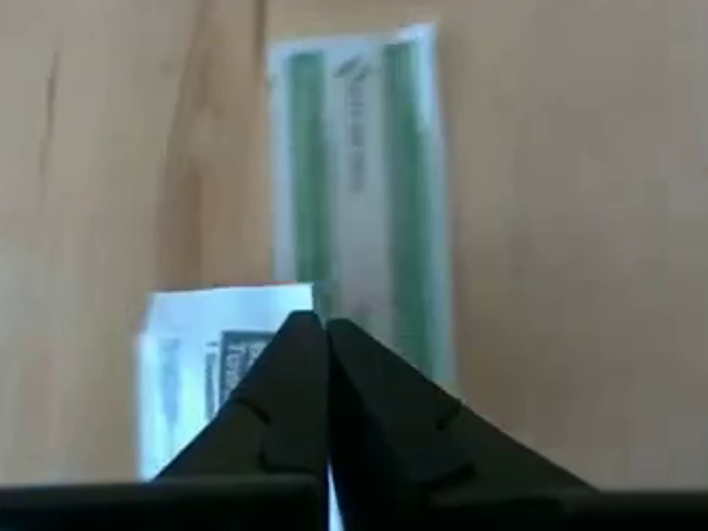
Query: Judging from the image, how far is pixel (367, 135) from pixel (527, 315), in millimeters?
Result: roughly 46 mm
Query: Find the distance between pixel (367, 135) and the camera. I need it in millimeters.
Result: That's 139 mm.
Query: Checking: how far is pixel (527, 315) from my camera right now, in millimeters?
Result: I'd say 130 mm.
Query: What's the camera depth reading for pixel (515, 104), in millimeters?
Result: 133 mm, roughly.
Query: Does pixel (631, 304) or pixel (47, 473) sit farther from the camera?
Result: That's pixel (47, 473).
